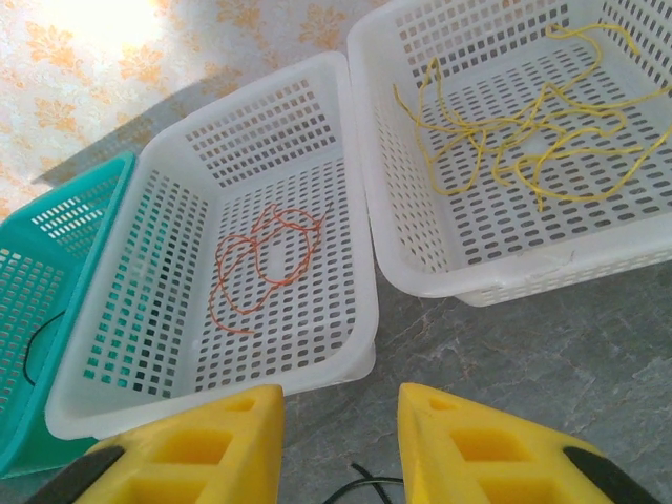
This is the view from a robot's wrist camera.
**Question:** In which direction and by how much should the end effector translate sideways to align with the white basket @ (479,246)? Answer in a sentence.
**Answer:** The TCP must translate sideways to align with the white basket @ (479,246), by 113 millimetres to the right.

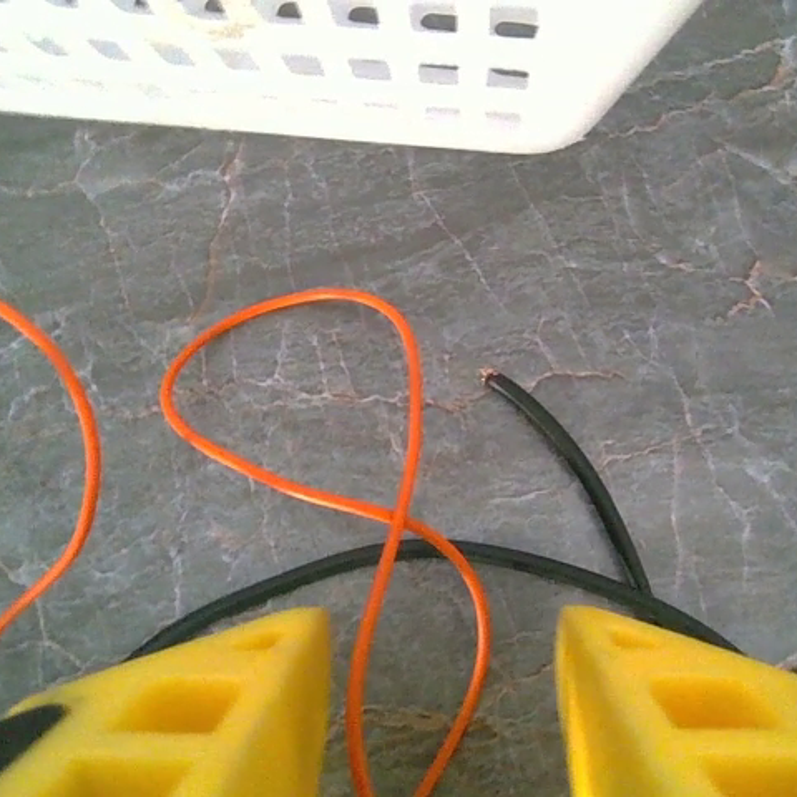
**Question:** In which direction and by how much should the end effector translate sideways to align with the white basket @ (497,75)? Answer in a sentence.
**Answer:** The TCP must translate sideways to align with the white basket, by 8 millimetres to the right.

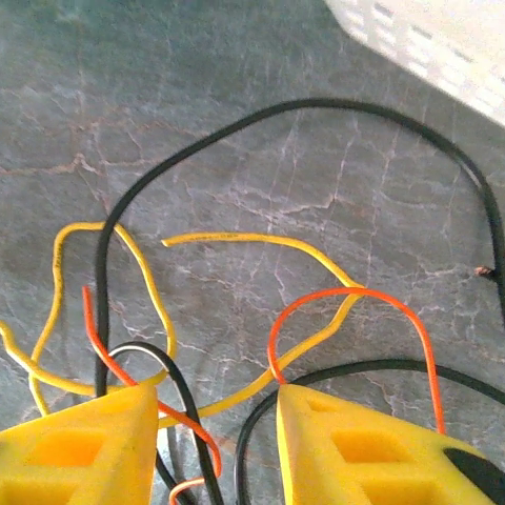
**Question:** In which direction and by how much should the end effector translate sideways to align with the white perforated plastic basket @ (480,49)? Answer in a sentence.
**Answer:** The TCP must translate sideways to align with the white perforated plastic basket, by 52 millimetres to the right.

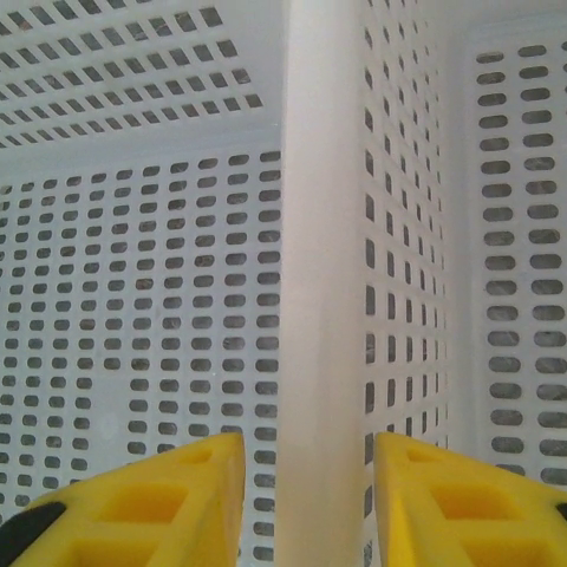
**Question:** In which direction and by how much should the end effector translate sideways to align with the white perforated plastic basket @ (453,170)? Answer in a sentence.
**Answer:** The TCP must translate sideways to align with the white perforated plastic basket, by 60 millimetres to the right.

